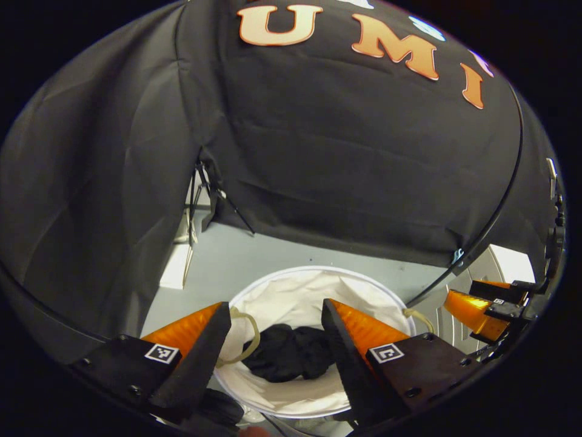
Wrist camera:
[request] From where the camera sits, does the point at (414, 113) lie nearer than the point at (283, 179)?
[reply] Yes
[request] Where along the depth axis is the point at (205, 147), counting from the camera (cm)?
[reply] Roughly 79.2 centimetres
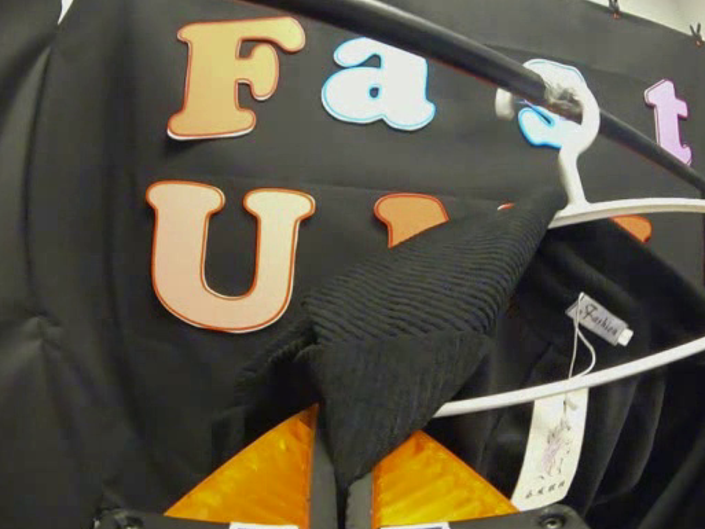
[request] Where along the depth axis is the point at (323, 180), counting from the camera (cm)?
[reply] Roughly 85.8 centimetres
